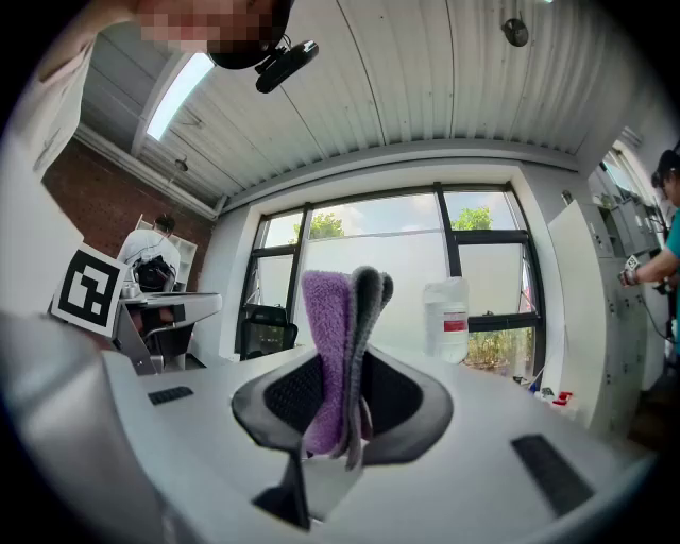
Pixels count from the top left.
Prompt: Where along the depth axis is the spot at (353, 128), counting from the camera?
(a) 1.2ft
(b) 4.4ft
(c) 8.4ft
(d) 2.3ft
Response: b

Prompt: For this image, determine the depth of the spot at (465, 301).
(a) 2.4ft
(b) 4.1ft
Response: a

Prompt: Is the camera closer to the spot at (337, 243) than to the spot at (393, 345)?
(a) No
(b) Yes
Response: a

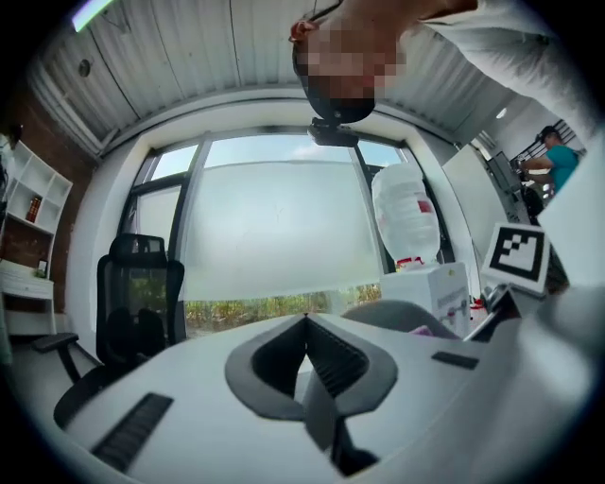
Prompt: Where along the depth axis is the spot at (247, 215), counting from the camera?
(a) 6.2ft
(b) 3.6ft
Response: b

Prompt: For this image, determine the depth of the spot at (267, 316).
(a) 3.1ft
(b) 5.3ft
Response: a

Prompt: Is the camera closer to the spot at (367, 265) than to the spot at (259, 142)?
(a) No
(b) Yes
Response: b

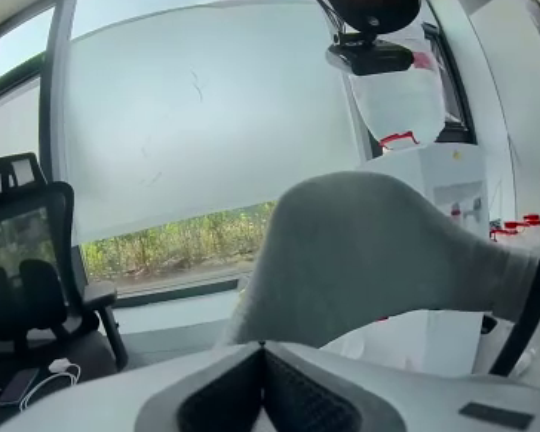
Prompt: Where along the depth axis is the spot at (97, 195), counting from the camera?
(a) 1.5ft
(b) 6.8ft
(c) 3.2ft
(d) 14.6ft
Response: c

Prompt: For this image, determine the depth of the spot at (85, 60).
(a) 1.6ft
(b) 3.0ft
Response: b

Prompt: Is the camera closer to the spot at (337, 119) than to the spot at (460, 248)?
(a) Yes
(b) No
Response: b

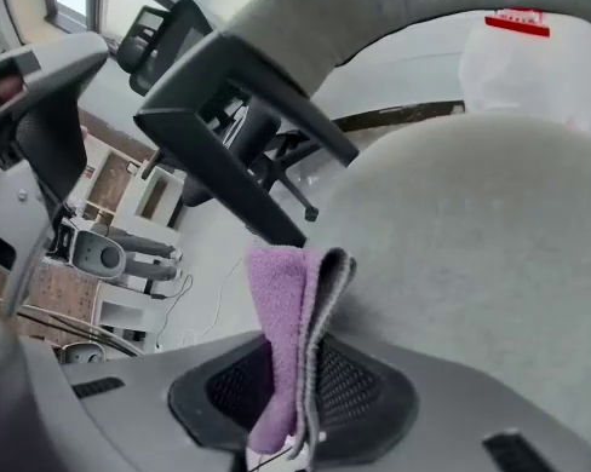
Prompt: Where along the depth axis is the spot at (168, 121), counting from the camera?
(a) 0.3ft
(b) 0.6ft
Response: a

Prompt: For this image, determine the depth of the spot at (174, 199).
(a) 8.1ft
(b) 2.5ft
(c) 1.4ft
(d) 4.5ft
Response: a

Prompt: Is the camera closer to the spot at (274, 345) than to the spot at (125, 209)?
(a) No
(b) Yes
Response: b

